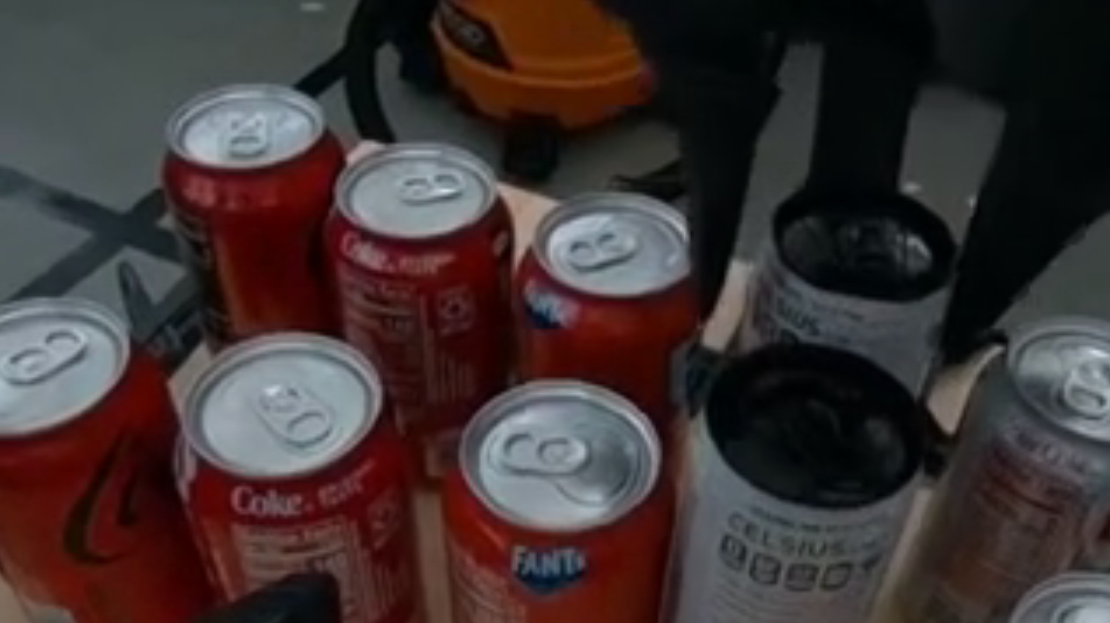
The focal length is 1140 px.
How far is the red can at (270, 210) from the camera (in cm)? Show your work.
Actual span ≈ 5.5 cm
Endpoints: (178, 223), (330, 202)
Apparent span = √((330 - 178)² + (223 - 202)²) = 153 px
Depth = focal length × actual span / apparent span = 1140 × 5.5 / 153 = 41.0 cm
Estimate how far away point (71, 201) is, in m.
2.088
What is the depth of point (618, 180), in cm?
224.1
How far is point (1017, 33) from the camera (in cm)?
25.0
